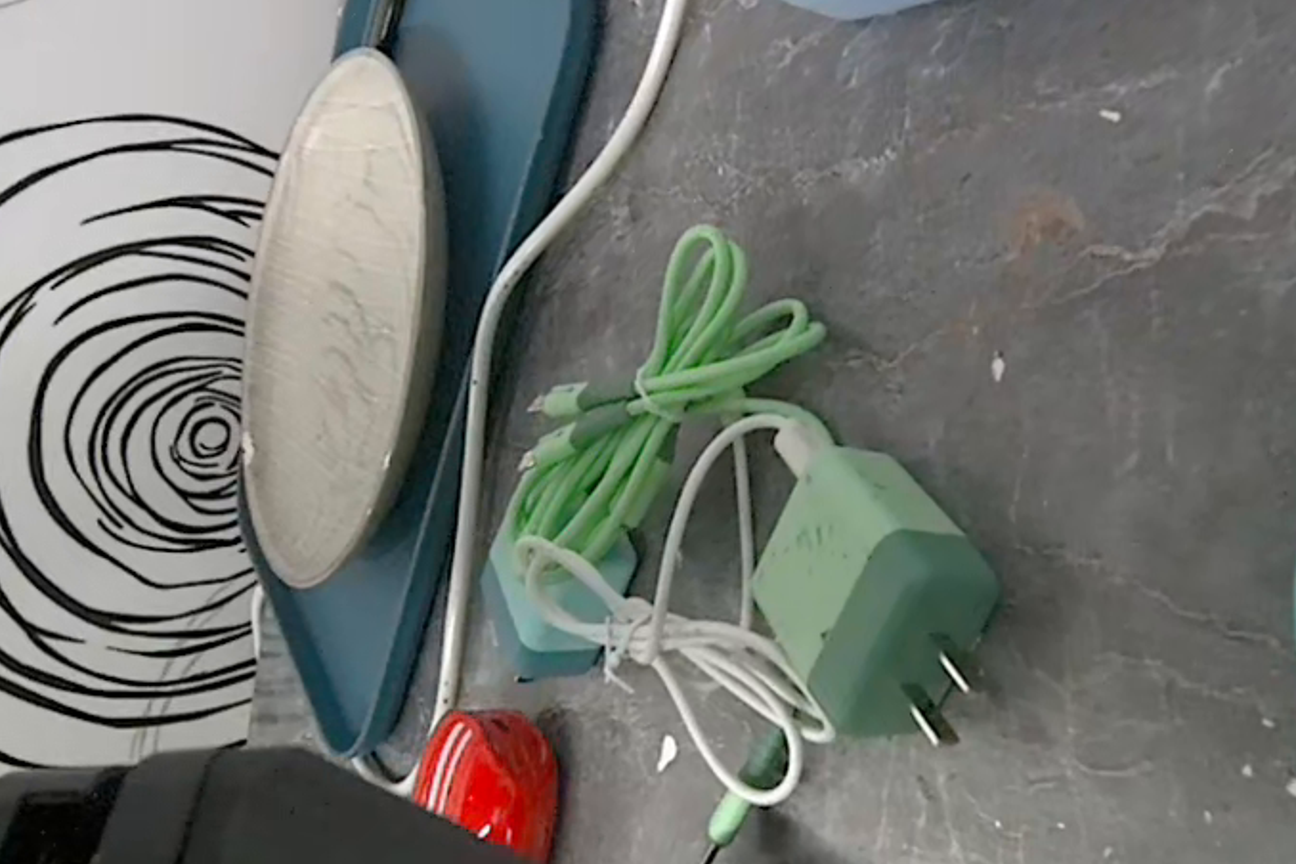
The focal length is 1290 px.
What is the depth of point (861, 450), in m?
0.30
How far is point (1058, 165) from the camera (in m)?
0.27
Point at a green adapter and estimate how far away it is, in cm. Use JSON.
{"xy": [874, 585], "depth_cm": 25.8}
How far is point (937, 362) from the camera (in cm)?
28.7
